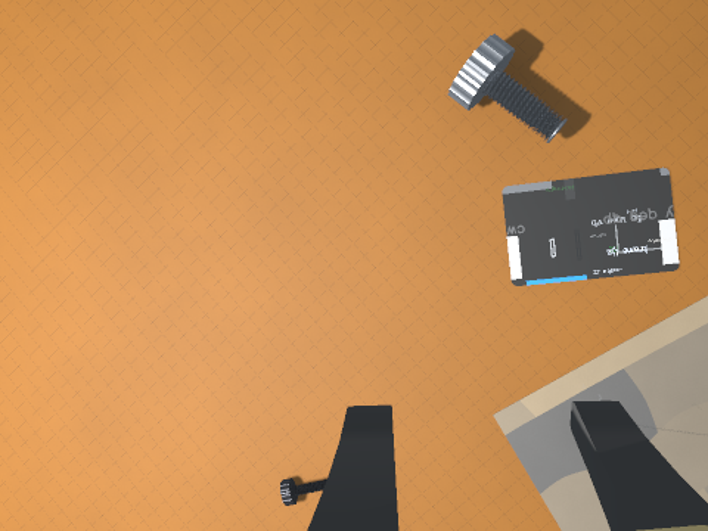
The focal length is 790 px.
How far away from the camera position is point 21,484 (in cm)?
47.9

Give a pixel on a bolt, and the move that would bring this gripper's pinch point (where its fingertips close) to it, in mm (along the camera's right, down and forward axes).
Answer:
(502,89), offset (55, -113, 278)

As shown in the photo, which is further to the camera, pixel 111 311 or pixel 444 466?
pixel 111 311

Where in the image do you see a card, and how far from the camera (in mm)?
(590, 227), 418 mm

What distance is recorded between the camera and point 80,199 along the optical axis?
1.539ft

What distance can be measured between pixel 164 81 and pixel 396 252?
0.548ft

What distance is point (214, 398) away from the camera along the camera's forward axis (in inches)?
17.97

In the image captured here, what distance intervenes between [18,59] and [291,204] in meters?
0.19

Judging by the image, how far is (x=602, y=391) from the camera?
0.42 metres

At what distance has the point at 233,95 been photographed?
0.45 meters

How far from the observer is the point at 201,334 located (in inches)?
18.01

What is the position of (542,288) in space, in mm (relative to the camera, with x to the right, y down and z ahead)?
(101, 12, 424)

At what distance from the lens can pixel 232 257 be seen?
453 mm

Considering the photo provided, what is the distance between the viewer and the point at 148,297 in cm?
46.3

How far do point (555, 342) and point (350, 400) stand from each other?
4.58 inches

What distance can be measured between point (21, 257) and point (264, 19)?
0.20 m

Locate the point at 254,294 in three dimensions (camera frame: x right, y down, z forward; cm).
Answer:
(-5.7, 1.6, 45.1)
